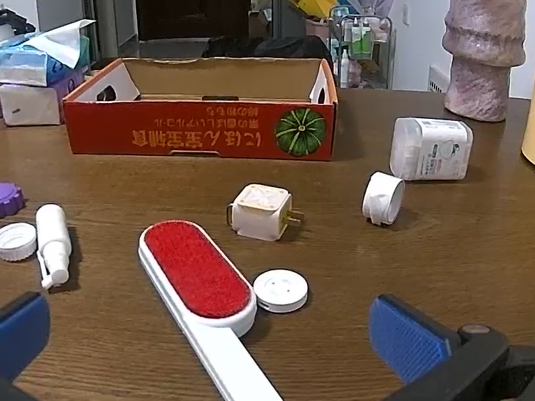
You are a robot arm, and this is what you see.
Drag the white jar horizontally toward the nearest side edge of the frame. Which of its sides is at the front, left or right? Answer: right
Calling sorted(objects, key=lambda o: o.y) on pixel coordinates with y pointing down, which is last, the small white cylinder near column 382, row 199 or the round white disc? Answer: the round white disc
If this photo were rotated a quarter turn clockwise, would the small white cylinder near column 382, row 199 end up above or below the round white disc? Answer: below
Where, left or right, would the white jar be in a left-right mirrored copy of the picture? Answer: left
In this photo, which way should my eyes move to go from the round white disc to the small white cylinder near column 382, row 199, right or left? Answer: right
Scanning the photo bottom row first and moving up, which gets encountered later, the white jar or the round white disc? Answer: the white jar
